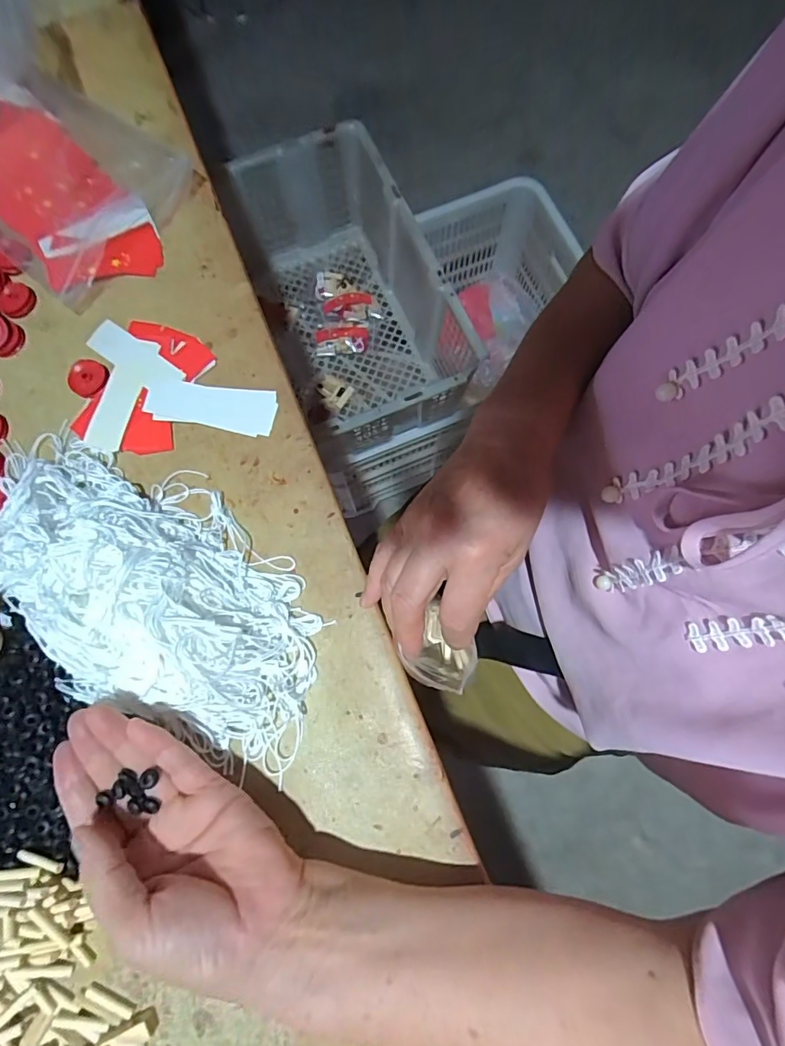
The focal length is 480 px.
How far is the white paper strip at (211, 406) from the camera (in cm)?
34.8
